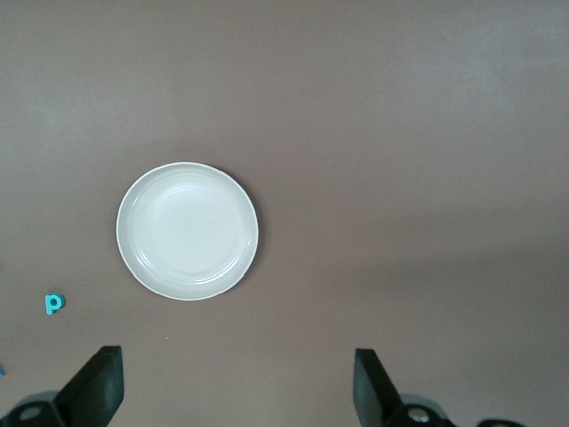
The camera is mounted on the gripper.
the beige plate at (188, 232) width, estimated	20.1 cm
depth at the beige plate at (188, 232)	56.8 cm
